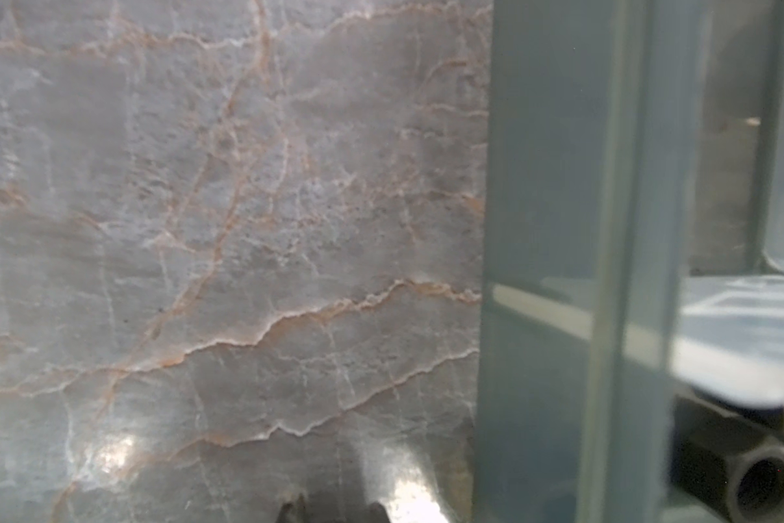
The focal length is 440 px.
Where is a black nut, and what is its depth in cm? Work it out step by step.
Pixel: (738, 470)
Edges: (705, 504), (759, 428)
Span in pixels = √((759 − 705)² + (504 − 428)²) = 93 px
Real span ≈ 2.0 cm
Distance = focal length × real span / span in pixels = 440 × 2.0 / 93 = 9.5 cm
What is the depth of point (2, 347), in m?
0.086
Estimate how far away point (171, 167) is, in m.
0.086
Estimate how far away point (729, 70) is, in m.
0.093
